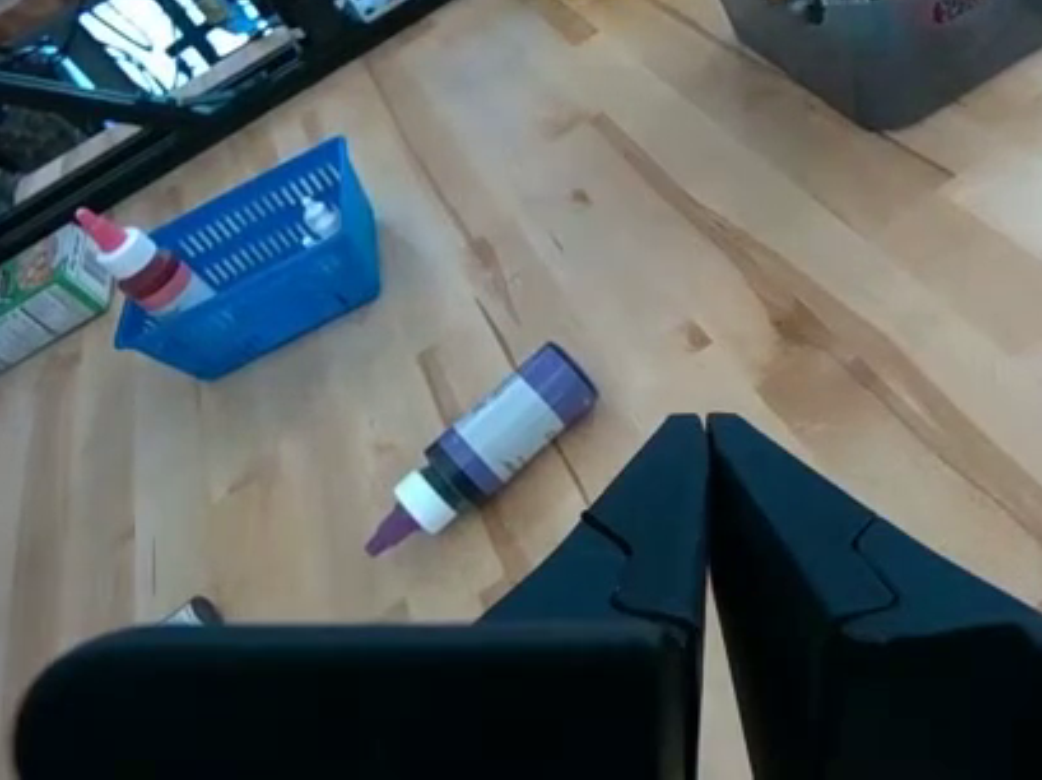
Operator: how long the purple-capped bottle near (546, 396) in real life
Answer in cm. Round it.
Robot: 12 cm
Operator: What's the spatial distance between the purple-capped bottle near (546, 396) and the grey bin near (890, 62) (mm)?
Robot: 231 mm
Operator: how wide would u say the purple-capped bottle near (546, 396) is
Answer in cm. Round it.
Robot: 3 cm
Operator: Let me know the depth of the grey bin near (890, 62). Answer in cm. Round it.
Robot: 40 cm
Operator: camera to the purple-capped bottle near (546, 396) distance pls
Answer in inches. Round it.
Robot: 14 in
